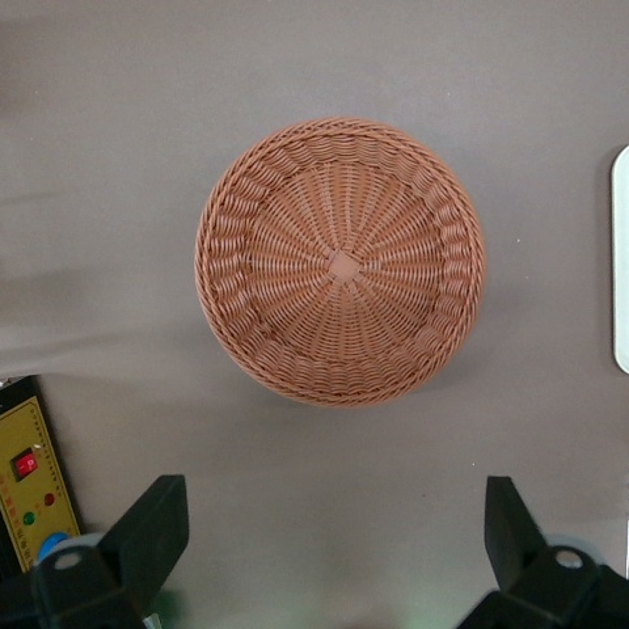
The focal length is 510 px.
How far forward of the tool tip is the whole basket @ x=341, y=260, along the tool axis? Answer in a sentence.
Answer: In the gripper's forward direction, the gap from the tips to the whole basket @ x=341, y=260 measures 40.7 centimeters.
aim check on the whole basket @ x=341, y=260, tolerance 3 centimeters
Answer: Nope
